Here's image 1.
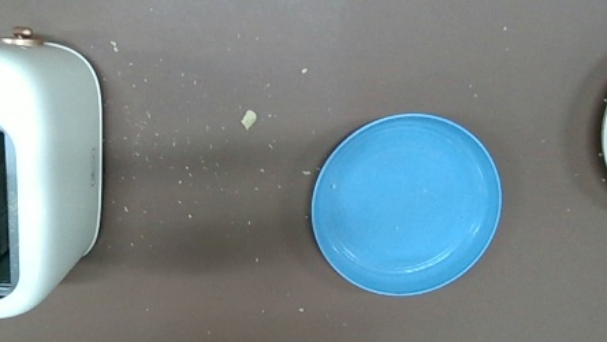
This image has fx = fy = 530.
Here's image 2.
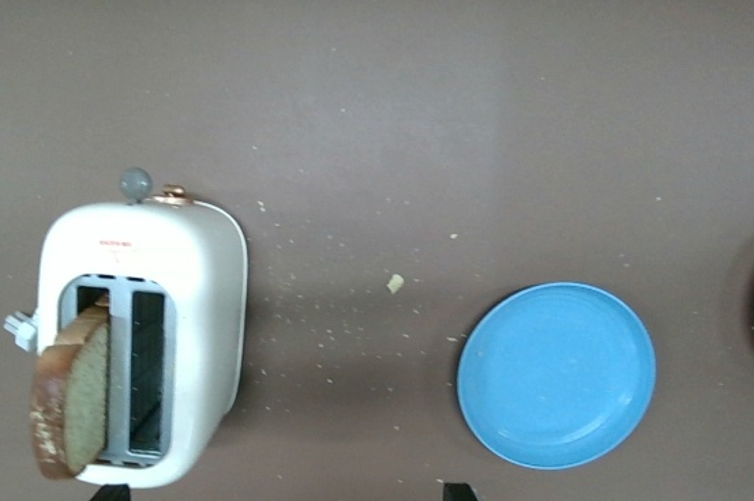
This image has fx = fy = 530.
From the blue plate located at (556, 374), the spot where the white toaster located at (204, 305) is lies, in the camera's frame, 0.332 meters to the left, 0.076 meters up and 0.156 meters back.
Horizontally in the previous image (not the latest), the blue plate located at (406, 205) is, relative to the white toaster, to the right.
